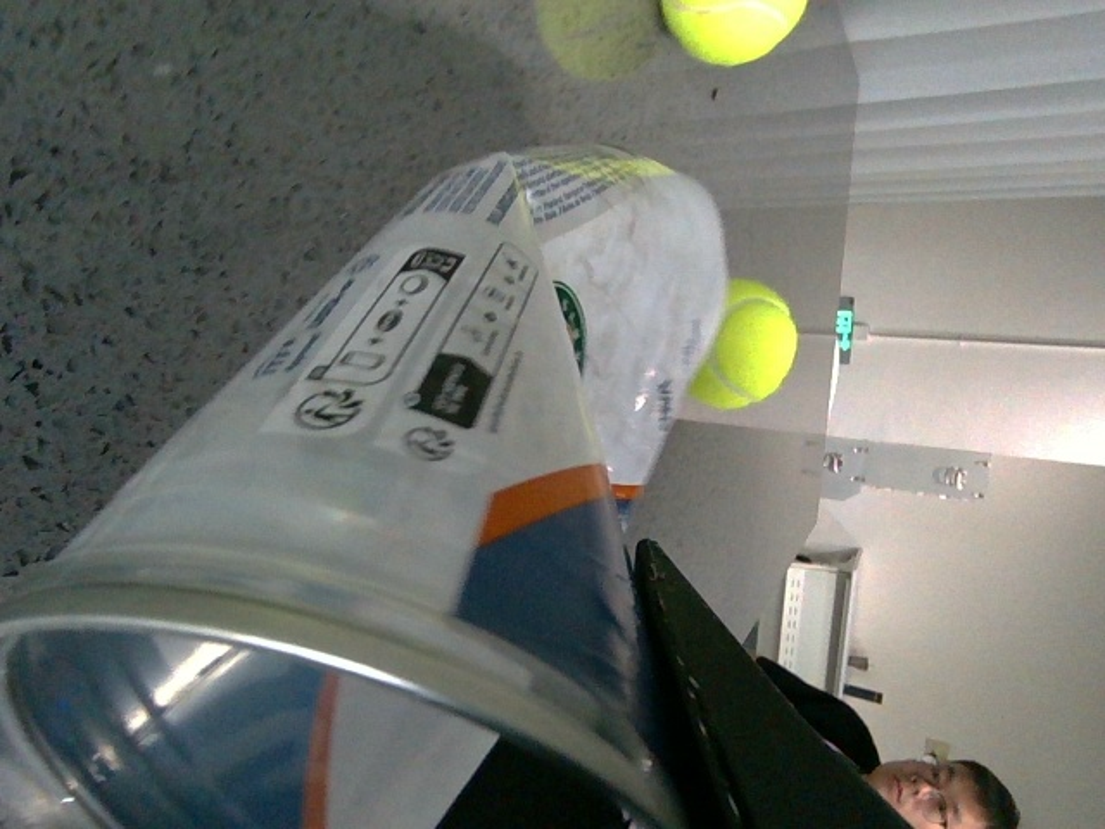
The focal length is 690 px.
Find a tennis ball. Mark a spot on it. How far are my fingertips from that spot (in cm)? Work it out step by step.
Where the fingertips would meet: at (612, 569), depth ≈ 10.2 cm
Tennis ball: at (750, 361), depth ≈ 33.5 cm
Forward = object depth - fingertip depth = 33.5 - 10.2 = 23.3 cm
Right of the fingertips ≈ 8.8 cm
Down from the fingertips ≈ -5.2 cm
Total distance = sqrt(forward^2 + right^2 + down^2) = sqrt(23.3^2 + 8.8^2 + (-5.2)^2) = 25.4 cm
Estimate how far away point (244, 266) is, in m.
0.14
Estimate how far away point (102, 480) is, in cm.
12.0
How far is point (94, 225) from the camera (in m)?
0.11
